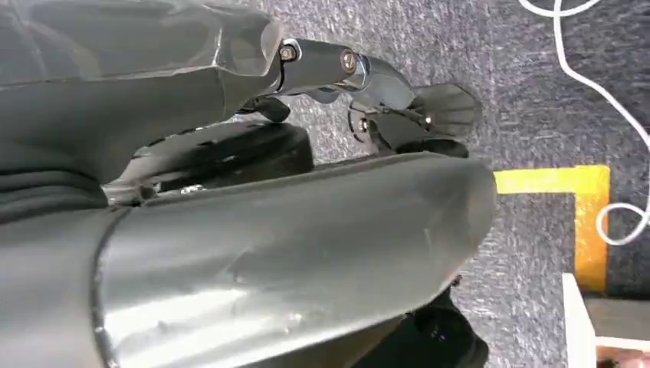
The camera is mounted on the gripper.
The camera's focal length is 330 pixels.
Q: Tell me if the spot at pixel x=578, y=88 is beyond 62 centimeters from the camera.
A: no
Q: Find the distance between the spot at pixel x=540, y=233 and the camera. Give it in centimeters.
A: 57.5 centimeters, roughly.
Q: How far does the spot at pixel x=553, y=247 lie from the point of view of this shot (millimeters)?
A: 573 millimeters from the camera.
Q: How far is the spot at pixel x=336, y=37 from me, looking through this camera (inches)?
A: About 24.0 inches from the camera.
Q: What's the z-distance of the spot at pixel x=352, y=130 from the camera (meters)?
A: 0.655 meters.
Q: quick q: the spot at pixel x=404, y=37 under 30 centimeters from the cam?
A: no
